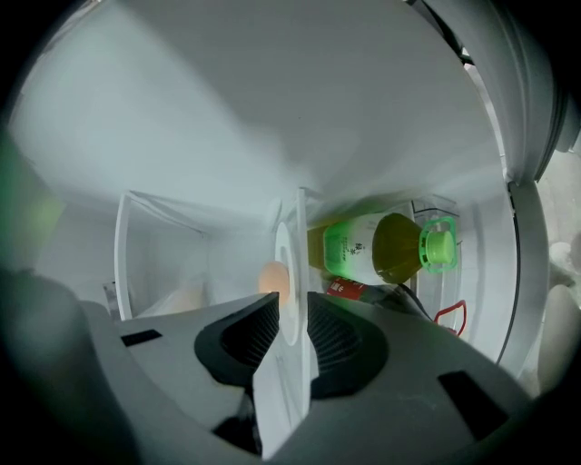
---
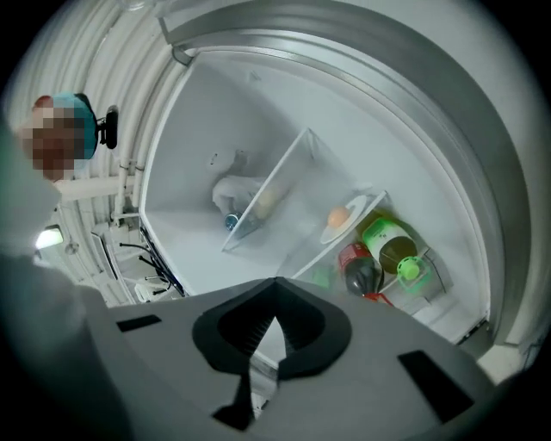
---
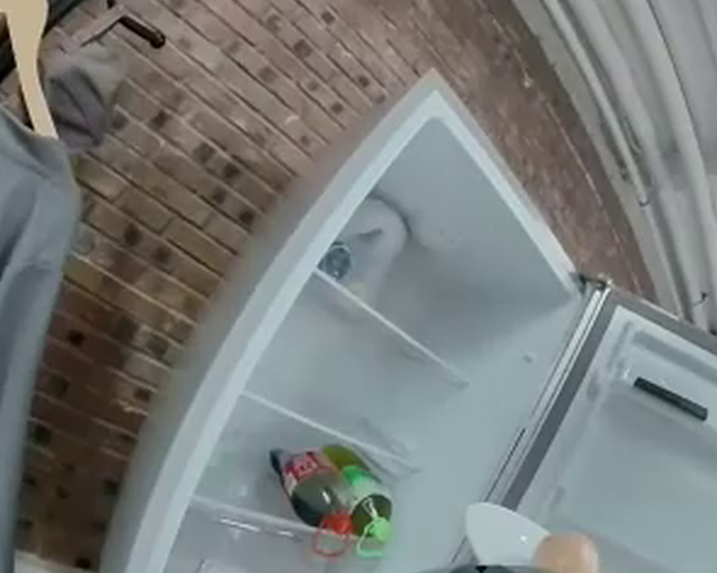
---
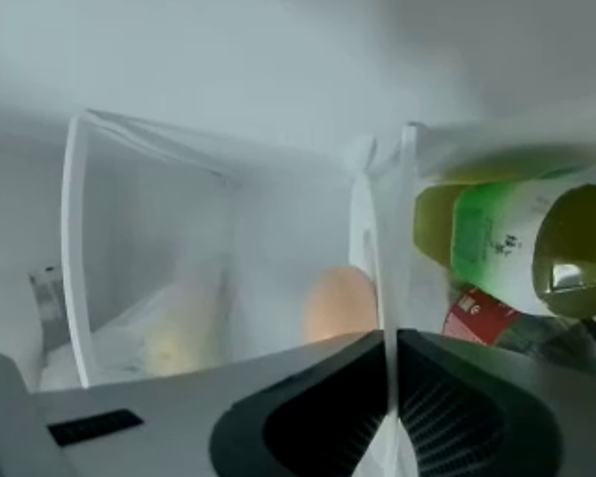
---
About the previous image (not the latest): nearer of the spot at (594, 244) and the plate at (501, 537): the plate at (501, 537)
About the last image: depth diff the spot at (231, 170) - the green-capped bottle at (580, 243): 248 millimeters
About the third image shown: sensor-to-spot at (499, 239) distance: 600 millimeters
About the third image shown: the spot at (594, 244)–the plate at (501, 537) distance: 1710 millimeters
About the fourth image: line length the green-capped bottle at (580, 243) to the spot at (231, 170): 346 millimeters
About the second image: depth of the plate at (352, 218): 248 millimeters
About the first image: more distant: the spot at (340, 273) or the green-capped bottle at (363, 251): the spot at (340, 273)
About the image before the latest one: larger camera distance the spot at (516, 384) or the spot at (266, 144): the spot at (266, 144)
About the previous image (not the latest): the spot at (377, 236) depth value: 678 millimeters
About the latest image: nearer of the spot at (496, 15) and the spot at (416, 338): the spot at (496, 15)
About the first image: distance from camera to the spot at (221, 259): 357 millimeters
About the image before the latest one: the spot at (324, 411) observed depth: 857 millimeters
